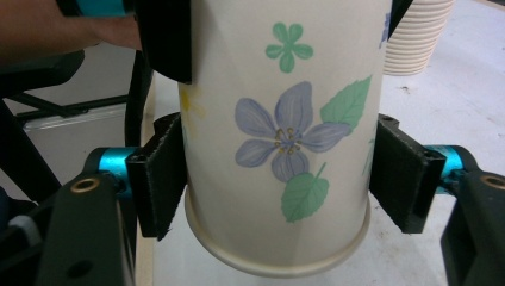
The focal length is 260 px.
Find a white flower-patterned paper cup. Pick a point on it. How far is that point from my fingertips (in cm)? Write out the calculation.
Where the fingertips would meet: pixel (272, 157), depth ~ 11.2 cm
White flower-patterned paper cup: pixel (279, 100), depth ~ 6.6 cm
Ahead = object depth - fingertip depth = 6.6 - 11.2 = -4.6 cm
Right of the fingertips ~ -0.2 cm
Down from the fingertips ~ -1.7 cm
Distance = sqrt(ahead**2 + right**2 + down**2) = sqrt((-4.6)**2 + (-0.2)**2 + (-1.7)**2) = 4.9 cm
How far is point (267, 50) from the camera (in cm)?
6.2
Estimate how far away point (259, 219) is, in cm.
7.9
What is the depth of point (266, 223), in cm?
7.9
